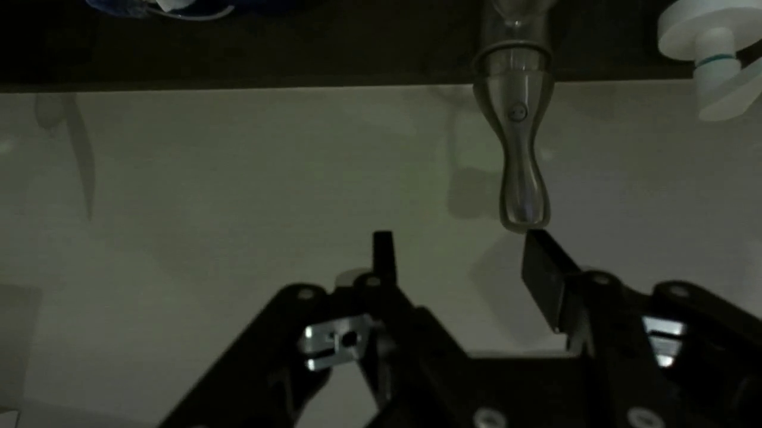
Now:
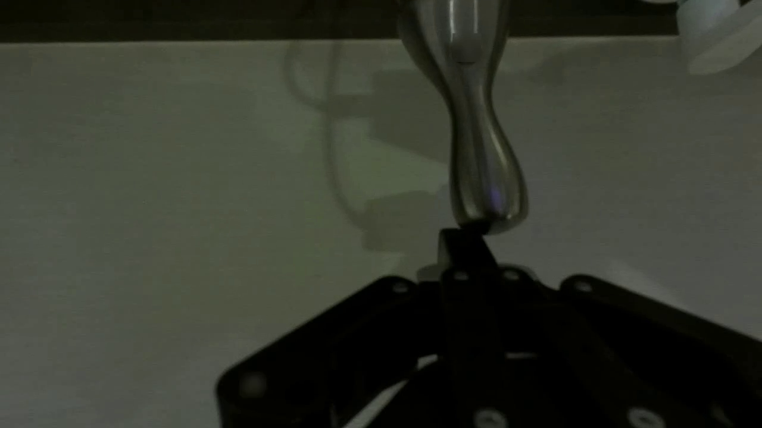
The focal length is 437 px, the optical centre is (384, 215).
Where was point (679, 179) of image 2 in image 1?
[721, 199]
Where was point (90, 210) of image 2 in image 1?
[254, 205]
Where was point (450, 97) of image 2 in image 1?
[504, 142]
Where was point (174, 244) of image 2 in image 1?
[308, 232]
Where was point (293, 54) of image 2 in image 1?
[398, 95]
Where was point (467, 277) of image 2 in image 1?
on the gripper
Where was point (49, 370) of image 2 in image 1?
[225, 313]
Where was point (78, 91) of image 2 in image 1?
[249, 122]
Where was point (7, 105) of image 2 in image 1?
[205, 132]
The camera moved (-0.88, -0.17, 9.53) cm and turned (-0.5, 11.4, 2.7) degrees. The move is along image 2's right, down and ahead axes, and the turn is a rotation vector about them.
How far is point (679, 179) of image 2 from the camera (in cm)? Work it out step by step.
Same point in image 1: (721, 199)
Lens distortion: small
Without the rotation = (721, 199) rotated by (0.5, -11.4, -2.7) degrees = (599, 185)
Disparity in x = 599 − 679 = -80 px
Pixels from centre = 599 − 384 = 215 px
Depth = (focal length × move right − pixels from centre × move ahead) / disparity = (437 × (-0.88) − 215 × 9.53) / (-80) = (-384.56 − 2048.95) / (-80) = -2433.51 / (-80) = 30.4 cm
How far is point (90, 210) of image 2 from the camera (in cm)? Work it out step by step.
Same point in image 1: (254, 205)
Lens distortion: small
Without the rotation = (254, 205) rotated by (0.5, -11.4, -2.7) degrees = (151, 209)
Disparity in x = 151 − 90 = 61 px
Pixels from centre = 151 − 384 = -233 px
Depth = (focal length × move right − pixels from centre × move ahead) / disparity = (437 × (-0.88) − (-233) × 9.53) / 61 = (-384.56 − (-2220.49)) / 61 = 1835.93 / 61 = 30.1 cm
